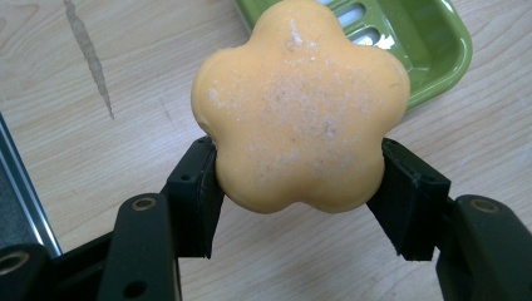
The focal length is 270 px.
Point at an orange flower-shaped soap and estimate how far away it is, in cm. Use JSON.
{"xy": [301, 93], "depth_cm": 7.6}
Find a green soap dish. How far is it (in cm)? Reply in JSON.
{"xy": [415, 28], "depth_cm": 15.4}
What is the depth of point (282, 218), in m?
0.171
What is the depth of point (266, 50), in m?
0.078
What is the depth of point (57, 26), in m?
0.185
